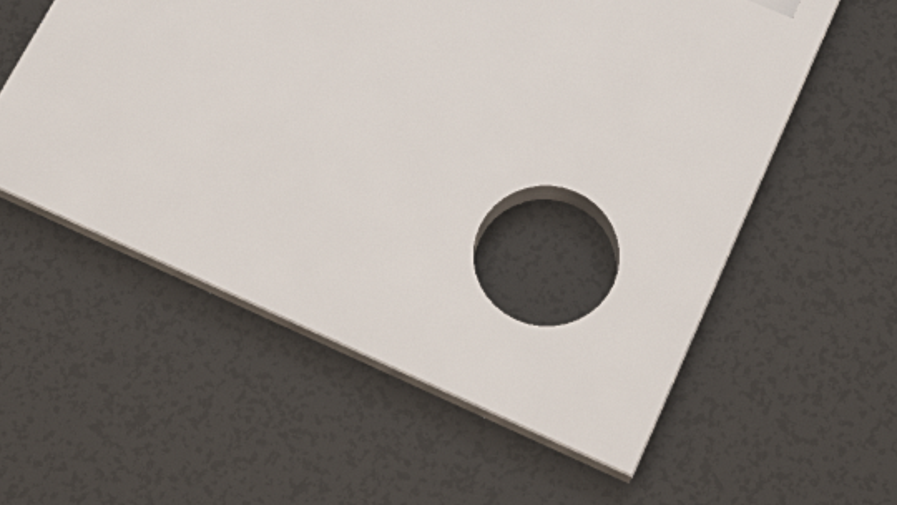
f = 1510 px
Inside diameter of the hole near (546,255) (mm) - 33 millimetres
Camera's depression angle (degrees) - 74°
